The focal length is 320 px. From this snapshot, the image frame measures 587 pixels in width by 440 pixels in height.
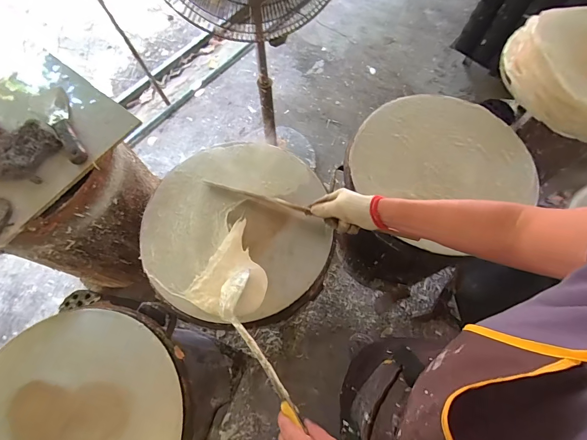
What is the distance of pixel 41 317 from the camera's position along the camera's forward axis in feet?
4.546

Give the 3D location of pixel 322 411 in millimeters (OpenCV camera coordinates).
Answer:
(113, 742, 1246)

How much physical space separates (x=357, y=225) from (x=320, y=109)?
4.532ft

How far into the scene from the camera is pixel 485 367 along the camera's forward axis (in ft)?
0.876

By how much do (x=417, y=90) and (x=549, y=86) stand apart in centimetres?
136.5

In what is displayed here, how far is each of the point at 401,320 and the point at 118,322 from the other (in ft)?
3.718

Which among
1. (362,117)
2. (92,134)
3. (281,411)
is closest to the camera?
(281,411)

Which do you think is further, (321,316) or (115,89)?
(115,89)

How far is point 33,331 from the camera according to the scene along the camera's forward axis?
0.595 metres

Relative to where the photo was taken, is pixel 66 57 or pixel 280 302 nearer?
pixel 280 302

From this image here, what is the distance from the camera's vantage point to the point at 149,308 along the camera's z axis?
2.313ft

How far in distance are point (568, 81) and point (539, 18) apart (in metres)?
0.214

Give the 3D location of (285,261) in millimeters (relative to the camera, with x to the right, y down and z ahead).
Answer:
(-16, 81, 631)

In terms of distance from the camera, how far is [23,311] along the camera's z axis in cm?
141.0

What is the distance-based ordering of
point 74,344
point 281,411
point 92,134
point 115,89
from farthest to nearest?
point 115,89 → point 92,134 → point 74,344 → point 281,411

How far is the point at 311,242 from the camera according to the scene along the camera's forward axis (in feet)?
2.160

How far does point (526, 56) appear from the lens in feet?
2.330

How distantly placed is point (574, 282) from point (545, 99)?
0.588 metres

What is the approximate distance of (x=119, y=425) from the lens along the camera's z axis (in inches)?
21.27

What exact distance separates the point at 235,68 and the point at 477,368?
2017 millimetres

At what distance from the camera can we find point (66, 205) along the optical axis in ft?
2.034

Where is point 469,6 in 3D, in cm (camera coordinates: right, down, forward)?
(120.6, -146.8, 220.2)

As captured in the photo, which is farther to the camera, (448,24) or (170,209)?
(448,24)
